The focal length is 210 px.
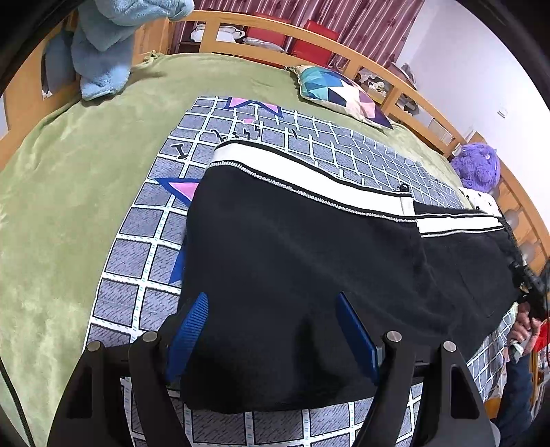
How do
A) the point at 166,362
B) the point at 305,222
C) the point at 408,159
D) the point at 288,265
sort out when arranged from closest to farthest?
1. the point at 166,362
2. the point at 288,265
3. the point at 305,222
4. the point at 408,159

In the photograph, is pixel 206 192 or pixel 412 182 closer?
pixel 206 192

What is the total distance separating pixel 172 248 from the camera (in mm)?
166

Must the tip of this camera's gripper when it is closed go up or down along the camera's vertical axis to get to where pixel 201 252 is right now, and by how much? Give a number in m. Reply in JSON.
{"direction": "up", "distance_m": 0.025}

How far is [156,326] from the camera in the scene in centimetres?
12.6

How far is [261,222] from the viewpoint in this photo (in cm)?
17.5

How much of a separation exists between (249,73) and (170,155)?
1.923ft

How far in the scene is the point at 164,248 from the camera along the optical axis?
0.535ft

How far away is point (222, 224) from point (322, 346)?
0.388 feet

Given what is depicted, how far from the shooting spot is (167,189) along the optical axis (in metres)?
0.199

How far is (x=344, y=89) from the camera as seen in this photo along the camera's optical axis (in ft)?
1.794

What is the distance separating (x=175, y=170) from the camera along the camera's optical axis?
216mm

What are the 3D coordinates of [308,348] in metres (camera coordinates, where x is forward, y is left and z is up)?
(0.133, -0.026, -0.077)

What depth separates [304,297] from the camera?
154mm

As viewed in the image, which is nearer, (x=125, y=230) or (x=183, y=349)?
(x=183, y=349)

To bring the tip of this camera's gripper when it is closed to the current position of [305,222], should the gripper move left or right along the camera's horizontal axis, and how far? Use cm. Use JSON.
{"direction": "right", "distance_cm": 3.2}

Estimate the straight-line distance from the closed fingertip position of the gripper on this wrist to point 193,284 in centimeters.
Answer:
5.5

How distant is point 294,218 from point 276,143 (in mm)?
163

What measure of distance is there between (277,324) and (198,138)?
0.246 metres

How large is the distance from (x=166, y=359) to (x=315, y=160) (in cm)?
30.3

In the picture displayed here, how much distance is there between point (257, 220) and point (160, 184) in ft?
0.392

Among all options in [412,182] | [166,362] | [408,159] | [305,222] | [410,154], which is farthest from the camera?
[410,154]

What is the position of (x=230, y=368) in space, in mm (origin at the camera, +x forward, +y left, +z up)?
(114, 26, -81)

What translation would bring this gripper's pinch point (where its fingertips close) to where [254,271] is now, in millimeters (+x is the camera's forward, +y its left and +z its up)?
(20, 12, 11)

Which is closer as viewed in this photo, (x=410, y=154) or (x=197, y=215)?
(x=197, y=215)

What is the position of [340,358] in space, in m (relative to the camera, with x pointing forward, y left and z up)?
(0.133, -0.051, -0.088)

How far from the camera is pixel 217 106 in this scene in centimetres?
34.8
